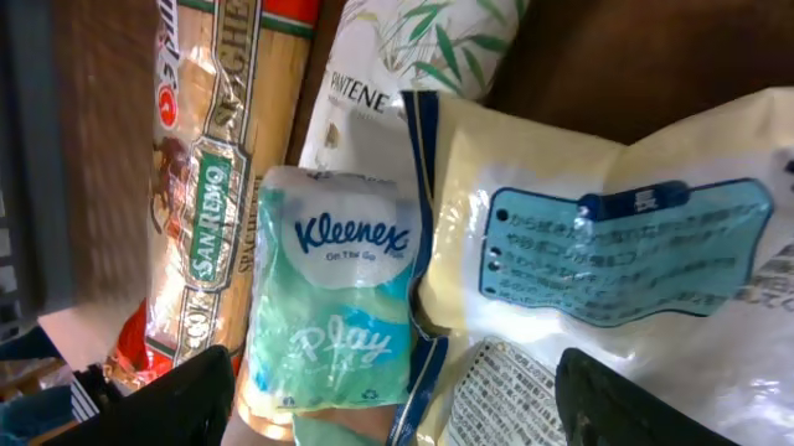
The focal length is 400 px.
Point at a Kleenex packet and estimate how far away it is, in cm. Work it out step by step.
Position in the image: (331, 297)
Edge pixels: (253, 294), (410, 312)
Size in the image = sqrt((410 - 253)^2 + (312 - 294)^2) = 158 px
Real size ≈ 4.4 cm
Distance from the camera = focal length * real size / size in the image = 400 * 4.4 / 158 = 11.1 cm
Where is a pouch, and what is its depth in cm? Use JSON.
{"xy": [596, 223], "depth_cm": 8.2}
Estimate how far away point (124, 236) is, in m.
0.321
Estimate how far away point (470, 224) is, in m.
0.094
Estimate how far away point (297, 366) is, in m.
0.114
